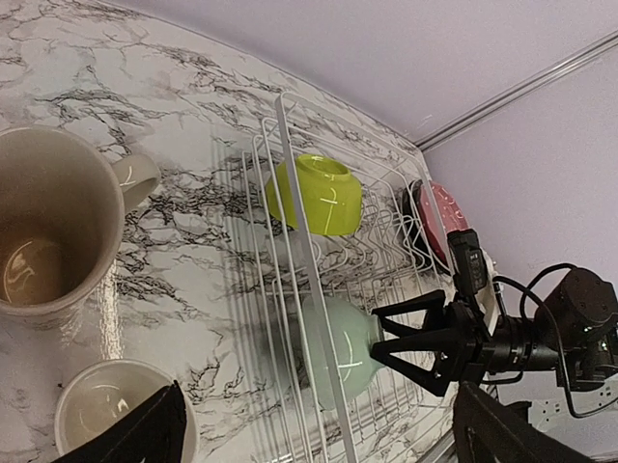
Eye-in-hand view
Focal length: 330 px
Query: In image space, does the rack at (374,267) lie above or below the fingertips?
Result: The rack at (374,267) appears above the fingertips in the shot.
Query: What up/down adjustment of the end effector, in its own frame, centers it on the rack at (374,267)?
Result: Move 17.1 cm down.
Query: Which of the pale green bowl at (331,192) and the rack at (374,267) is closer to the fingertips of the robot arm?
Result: The pale green bowl is closer.
